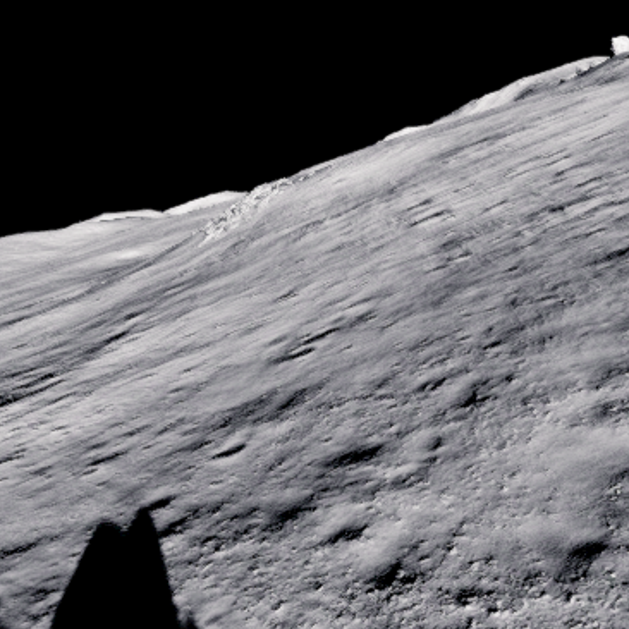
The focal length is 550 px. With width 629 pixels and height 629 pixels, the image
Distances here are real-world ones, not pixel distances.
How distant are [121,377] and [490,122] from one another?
34571 millimetres

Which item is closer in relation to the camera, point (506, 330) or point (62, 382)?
point (506, 330)

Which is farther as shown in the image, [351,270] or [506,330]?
[351,270]

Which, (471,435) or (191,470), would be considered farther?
(191,470)

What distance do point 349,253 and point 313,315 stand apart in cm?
629

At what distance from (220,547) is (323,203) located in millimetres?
31055

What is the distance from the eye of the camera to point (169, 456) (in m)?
12.4

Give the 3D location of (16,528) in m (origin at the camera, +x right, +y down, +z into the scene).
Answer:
(-6.36, 4.56, 11.13)

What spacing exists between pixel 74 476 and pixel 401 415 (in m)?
7.90

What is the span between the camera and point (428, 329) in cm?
1413

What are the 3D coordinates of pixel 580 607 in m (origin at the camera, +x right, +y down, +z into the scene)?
(2.66, 2.99, 6.32)

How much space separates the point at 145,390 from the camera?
17124 mm

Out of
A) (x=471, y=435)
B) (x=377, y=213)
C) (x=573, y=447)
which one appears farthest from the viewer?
(x=377, y=213)

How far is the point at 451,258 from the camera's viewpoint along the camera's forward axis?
18.4m

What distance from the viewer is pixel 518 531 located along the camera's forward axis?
7.51m

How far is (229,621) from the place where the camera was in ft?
24.1

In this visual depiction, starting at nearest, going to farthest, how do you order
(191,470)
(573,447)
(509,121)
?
(573,447)
(191,470)
(509,121)

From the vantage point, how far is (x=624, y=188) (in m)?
18.3

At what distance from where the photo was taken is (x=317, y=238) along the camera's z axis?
2929 cm

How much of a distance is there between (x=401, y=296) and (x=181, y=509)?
942 centimetres

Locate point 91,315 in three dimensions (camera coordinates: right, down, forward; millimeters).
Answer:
(-14615, 61, 34286)

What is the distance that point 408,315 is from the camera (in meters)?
15.5

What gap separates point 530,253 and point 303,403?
8.09 m
